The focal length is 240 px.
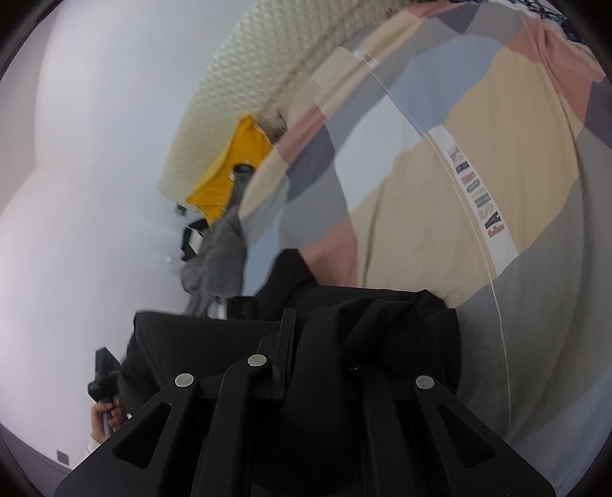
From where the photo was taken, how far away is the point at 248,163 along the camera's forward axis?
0.914 metres

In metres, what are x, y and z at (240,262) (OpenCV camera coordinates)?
(-0.188, 0.023, 0.671)

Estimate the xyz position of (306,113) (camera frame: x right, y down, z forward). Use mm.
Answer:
(6, -415, 604)

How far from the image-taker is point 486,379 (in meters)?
0.123

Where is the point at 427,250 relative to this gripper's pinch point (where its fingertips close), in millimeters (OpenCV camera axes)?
(130, -40, 96)

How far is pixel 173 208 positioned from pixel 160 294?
63.6 centimetres

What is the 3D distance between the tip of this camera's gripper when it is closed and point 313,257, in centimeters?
28.9

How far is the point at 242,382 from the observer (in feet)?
0.216

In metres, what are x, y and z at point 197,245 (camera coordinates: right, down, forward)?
(-0.712, -0.060, 1.466)

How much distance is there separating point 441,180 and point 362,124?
0.777 ft

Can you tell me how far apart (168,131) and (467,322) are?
57.70 inches

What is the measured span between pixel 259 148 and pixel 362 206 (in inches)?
28.13

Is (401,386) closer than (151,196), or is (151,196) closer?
(401,386)

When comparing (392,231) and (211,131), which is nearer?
(392,231)

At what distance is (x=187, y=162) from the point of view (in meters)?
1.117

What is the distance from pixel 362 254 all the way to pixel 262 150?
769 mm

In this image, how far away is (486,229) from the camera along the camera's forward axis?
0.172m

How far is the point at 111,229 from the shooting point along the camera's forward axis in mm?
1369

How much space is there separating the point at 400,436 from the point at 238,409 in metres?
0.044

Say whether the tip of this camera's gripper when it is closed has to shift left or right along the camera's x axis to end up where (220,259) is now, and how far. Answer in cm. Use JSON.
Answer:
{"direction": "left", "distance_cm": 25.6}

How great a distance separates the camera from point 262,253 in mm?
591

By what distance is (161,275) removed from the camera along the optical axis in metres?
1.523

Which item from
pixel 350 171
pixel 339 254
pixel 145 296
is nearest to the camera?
pixel 339 254

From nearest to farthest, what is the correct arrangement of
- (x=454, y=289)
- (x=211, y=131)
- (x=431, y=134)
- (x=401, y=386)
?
(x=401, y=386) → (x=454, y=289) → (x=431, y=134) → (x=211, y=131)

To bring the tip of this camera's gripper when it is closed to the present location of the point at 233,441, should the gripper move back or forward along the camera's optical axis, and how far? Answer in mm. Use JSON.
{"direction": "back", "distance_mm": 87}

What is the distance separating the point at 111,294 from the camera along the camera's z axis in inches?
46.84

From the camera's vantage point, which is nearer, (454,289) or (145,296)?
(454,289)
